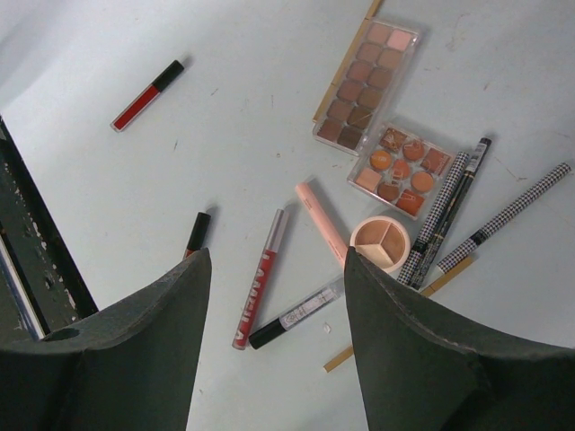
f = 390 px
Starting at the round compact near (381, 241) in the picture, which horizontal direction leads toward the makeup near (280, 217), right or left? left
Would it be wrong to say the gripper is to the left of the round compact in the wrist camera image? no
